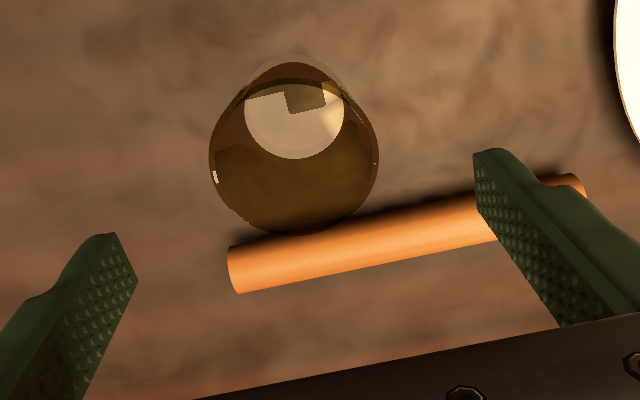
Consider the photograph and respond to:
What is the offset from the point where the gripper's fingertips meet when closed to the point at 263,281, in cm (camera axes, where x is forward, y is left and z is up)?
(9.6, 2.2, -3.5)

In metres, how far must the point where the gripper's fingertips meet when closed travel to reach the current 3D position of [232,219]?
0.12

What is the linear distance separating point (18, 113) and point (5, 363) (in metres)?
0.17

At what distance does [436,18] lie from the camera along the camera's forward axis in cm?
21.9

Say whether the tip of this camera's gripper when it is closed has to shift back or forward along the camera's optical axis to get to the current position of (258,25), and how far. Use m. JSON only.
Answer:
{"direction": "forward", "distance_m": 0.064}

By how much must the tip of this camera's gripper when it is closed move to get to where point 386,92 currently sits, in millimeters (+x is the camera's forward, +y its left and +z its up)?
(81, -39, 58)

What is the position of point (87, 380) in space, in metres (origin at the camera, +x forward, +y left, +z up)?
(0.120, 0.057, -0.044)

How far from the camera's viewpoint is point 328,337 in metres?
0.30

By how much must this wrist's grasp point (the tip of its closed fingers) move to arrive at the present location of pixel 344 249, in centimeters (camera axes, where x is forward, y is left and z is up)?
(9.1, -1.9, -1.9)

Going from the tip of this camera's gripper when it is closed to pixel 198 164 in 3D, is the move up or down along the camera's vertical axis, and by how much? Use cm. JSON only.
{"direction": "up", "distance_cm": 2.4}

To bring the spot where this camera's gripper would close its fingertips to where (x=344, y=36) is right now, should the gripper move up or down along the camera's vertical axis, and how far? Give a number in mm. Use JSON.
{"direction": "up", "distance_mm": 80}

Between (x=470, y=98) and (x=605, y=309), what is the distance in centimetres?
17.0

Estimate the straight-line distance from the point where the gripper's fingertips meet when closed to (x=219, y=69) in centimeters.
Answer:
10.6

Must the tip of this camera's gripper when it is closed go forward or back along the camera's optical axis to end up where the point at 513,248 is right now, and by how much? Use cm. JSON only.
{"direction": "back", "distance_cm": 2.7}

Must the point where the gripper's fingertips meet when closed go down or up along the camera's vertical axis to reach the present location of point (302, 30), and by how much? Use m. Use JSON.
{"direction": "up", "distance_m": 0.082}

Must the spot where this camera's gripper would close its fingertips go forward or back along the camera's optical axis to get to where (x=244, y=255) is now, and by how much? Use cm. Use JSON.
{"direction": "forward", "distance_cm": 9.6}

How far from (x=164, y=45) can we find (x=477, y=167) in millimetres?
151

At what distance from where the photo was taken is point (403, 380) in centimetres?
6.1

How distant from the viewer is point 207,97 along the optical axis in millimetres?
230

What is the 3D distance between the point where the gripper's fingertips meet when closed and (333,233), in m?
0.10
